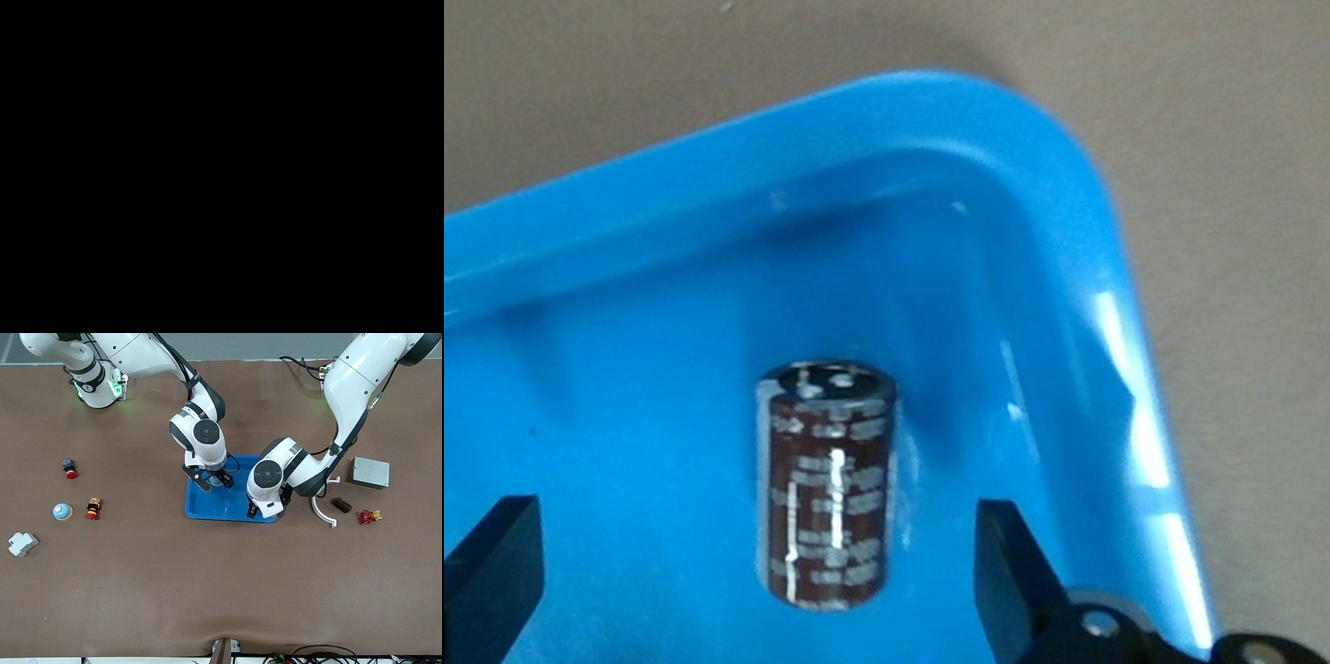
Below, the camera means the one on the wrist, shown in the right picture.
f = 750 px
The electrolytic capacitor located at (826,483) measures 26 millimeters across.
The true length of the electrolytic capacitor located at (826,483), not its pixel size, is 52 millimeters.
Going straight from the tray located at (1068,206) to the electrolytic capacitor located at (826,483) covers 72 millimeters.
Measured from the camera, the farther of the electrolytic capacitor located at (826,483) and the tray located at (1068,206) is the electrolytic capacitor.
